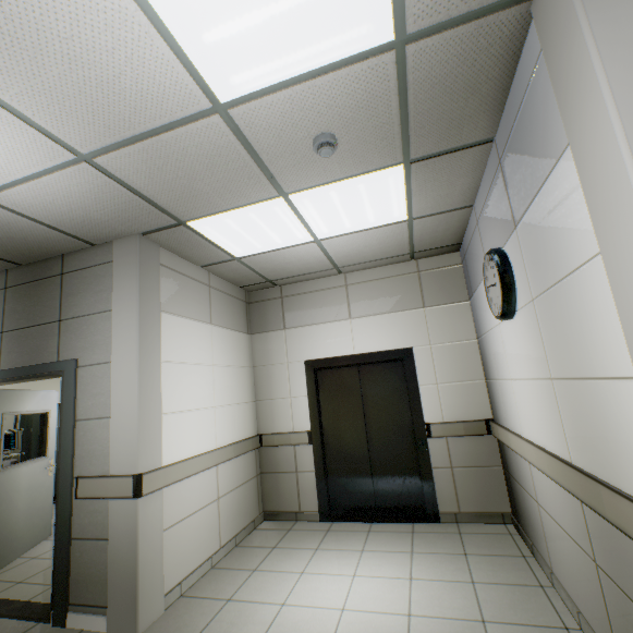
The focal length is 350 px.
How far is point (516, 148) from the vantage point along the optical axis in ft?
7.00

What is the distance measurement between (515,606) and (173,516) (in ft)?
9.34

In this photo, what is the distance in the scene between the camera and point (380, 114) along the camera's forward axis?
2161mm

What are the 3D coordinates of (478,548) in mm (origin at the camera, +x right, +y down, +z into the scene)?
(1601, 2299, 3500)

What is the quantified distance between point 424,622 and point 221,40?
148 inches

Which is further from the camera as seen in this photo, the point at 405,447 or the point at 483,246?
the point at 405,447

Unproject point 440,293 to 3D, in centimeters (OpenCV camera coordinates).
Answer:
(163, -30, 467)

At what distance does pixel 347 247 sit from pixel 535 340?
2318mm

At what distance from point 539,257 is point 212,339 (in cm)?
345

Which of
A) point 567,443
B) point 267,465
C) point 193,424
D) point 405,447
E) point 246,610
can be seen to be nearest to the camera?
point 567,443

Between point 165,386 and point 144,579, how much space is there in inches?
60.6

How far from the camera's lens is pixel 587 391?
1736mm

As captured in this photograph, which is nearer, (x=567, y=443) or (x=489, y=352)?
(x=567, y=443)

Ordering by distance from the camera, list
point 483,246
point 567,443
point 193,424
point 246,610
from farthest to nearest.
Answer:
point 193,424
point 483,246
point 246,610
point 567,443

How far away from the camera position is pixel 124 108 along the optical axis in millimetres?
1885

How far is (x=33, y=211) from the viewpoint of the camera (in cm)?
272

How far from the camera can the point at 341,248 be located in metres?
4.16

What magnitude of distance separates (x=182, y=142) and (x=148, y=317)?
168 cm

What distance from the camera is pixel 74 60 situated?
1.60 meters

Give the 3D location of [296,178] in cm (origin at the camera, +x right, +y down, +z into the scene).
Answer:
(-16, -107, 269)

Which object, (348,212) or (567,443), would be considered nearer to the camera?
(567,443)

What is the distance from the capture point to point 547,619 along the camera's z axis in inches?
95.9

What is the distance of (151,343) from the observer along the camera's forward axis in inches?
126
